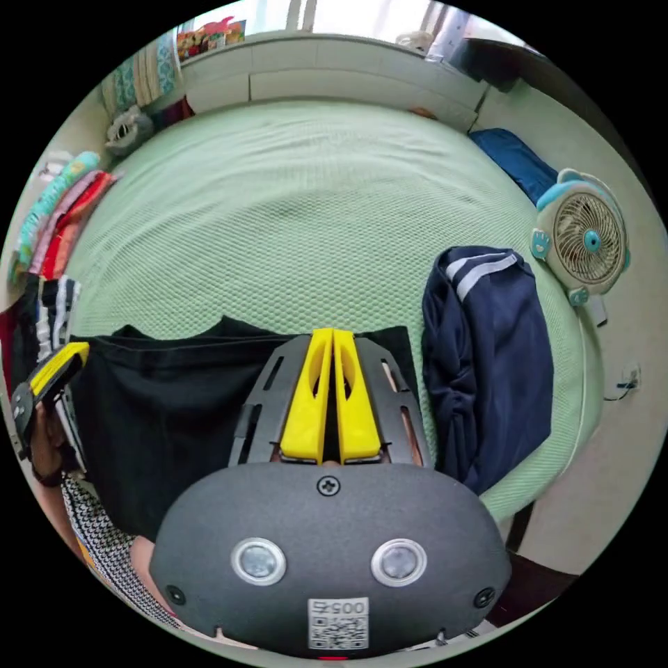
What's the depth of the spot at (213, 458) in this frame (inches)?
Around 6.6 inches

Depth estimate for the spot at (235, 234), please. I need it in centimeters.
Around 23.4 centimeters

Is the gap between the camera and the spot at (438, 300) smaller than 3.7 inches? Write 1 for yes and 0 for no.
0

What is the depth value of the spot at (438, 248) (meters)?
Around 0.251 meters

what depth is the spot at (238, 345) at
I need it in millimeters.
Around 196 millimeters

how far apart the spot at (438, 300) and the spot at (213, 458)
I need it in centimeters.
Around 30.8 centimeters

